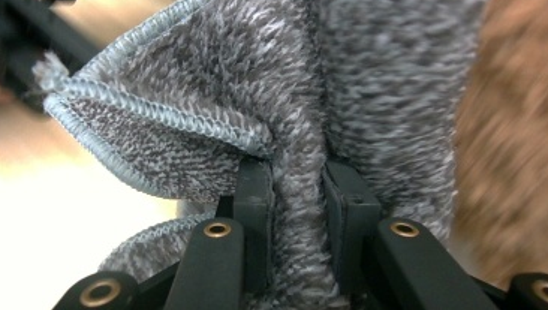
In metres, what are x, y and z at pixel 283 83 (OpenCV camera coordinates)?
(0.003, -0.020, 0.089)

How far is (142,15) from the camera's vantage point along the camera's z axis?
0.709ft

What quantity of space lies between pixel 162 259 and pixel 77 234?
99 mm

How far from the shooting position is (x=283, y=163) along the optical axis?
0.09 meters

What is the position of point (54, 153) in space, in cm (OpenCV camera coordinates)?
(-12.3, -0.1, 17.7)

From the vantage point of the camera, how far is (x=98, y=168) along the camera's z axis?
174mm

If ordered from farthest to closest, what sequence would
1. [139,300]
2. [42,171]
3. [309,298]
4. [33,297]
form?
[42,171] → [33,297] → [309,298] → [139,300]

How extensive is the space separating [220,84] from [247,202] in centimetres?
3.6

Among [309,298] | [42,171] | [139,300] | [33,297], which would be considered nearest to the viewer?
[139,300]

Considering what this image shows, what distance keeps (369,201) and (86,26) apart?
0.734 feet

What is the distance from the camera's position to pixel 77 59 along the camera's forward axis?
0.12 metres

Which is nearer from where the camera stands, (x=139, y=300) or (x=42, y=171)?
(x=139, y=300)

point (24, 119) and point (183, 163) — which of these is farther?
point (24, 119)

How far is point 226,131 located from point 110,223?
0.362ft

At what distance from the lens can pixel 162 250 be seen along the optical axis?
9.0 cm

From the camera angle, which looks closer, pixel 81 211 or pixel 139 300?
pixel 139 300

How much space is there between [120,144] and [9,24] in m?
0.07

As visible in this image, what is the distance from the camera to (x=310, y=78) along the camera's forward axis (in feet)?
0.29

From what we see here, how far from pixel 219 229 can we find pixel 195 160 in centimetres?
3.0

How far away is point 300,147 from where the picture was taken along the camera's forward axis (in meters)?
0.09

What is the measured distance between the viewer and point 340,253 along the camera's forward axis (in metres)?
0.08

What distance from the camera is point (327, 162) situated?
9.3cm

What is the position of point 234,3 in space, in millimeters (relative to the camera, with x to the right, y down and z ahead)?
(-11, -41, 87)
